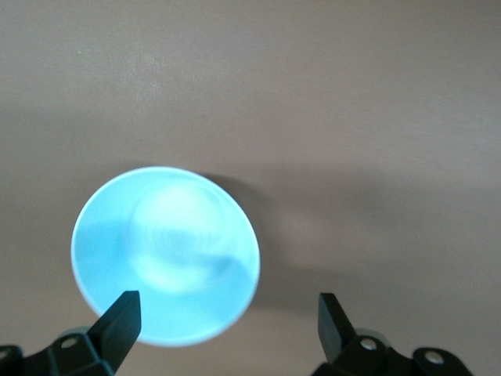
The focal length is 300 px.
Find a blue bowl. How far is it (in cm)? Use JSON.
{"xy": [160, 233], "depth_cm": 22.8}
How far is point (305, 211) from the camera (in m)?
0.225
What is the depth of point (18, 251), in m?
0.233
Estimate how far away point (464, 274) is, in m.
0.231
